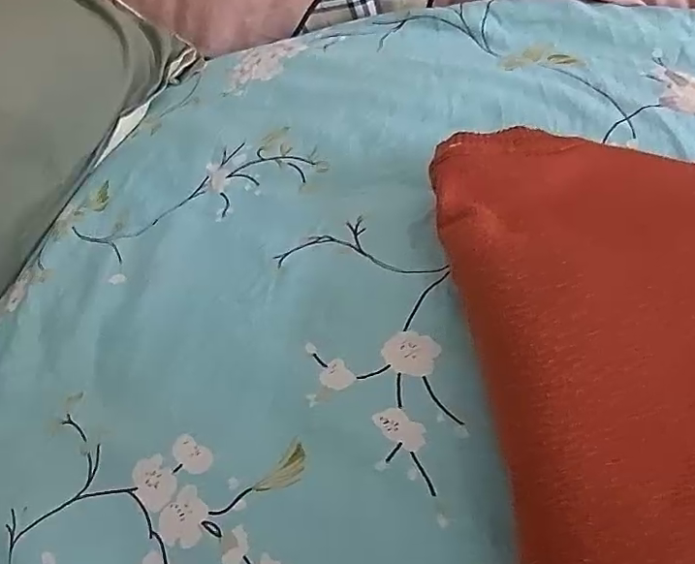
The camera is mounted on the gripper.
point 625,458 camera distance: 16.8 cm
